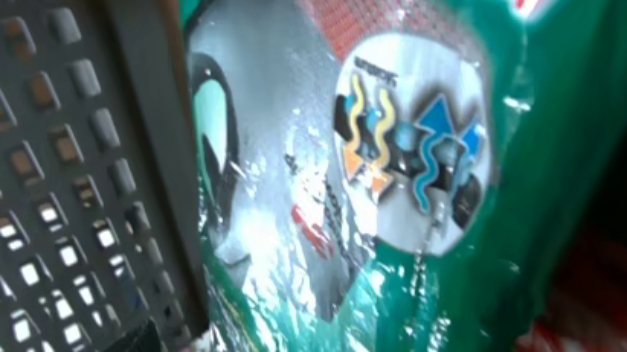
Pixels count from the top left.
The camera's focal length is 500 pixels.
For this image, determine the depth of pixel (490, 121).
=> 57 millimeters
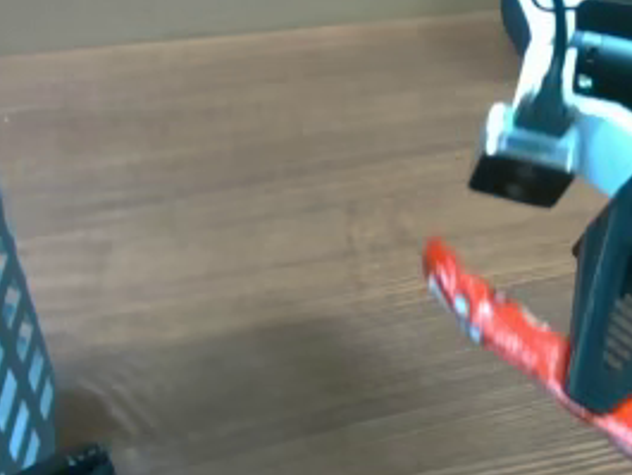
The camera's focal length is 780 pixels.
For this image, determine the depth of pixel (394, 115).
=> 657 millimeters
